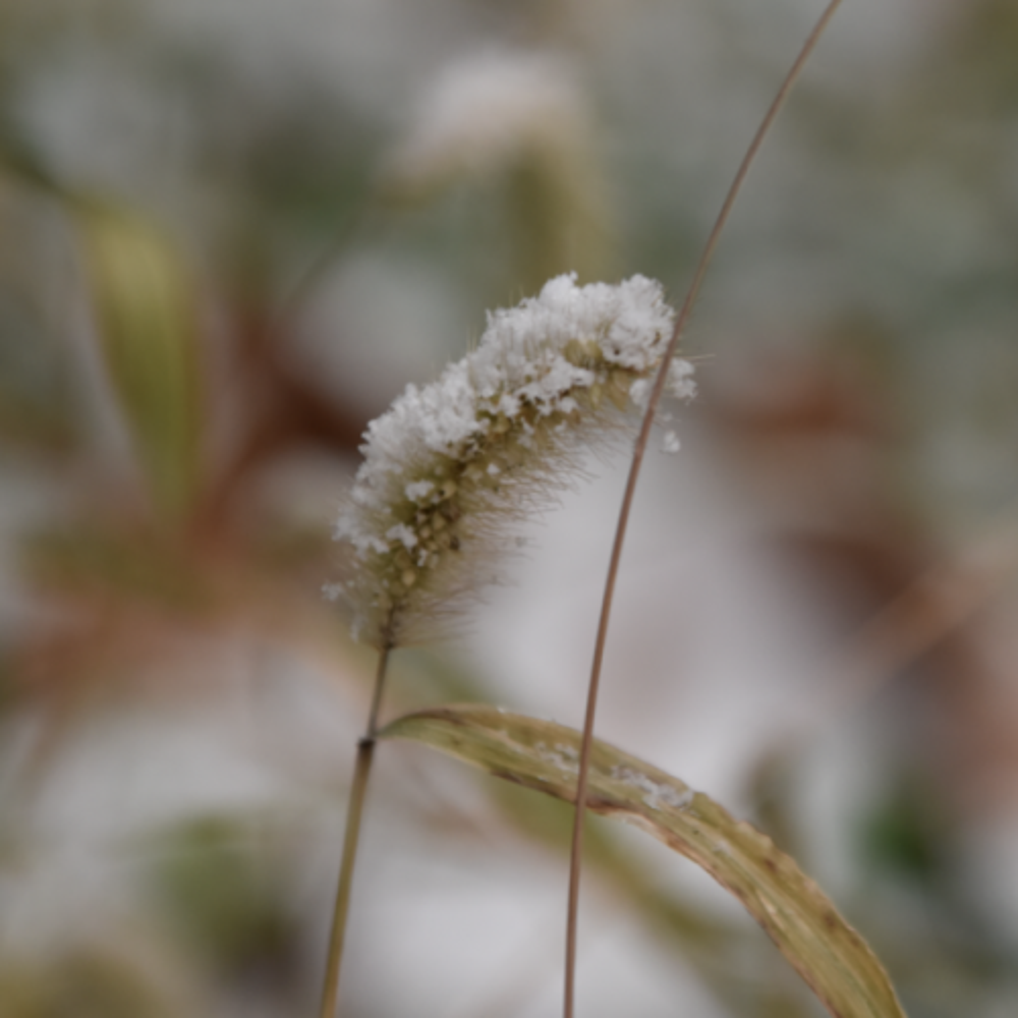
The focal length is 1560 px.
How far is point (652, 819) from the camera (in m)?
0.17
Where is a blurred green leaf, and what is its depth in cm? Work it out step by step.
Location: (149, 347)
Edges: (117, 208), (182, 514)
Size in the image = √((182 - 117)² + (514 - 208)²) = 313 px
True size ≈ 5.5 cm
Depth = focal length × true size / size in the image = 1560 × 5.5 / 313 = 27.4 cm
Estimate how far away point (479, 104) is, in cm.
29.1
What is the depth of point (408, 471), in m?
0.17
